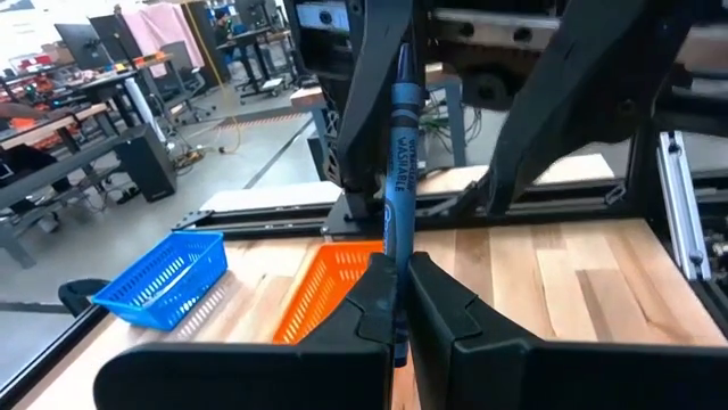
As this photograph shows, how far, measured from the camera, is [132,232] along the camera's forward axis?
2.826 metres

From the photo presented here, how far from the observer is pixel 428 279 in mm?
84

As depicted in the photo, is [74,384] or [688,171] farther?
[74,384]

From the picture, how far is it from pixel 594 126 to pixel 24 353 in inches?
105.48

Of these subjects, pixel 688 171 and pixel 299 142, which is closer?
pixel 688 171

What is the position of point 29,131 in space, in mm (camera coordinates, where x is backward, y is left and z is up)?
(-2788, 2578, 584)

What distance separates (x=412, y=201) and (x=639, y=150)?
16.85 inches

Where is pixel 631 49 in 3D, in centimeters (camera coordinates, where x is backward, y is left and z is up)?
(-10.2, -7.5, 4.4)

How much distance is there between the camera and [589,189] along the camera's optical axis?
0.494 metres

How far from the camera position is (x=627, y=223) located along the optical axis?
0.447m

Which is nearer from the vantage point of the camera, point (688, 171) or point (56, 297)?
point (688, 171)

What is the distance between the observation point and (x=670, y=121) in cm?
12.6

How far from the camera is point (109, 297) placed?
1.616ft

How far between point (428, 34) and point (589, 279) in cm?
36.2

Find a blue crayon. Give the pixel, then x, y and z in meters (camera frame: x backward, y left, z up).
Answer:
(399, 148), at (-0.102, -0.009, 0.016)

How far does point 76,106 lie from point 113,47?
2.989ft

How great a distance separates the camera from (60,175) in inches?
116.28

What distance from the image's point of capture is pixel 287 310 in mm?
377
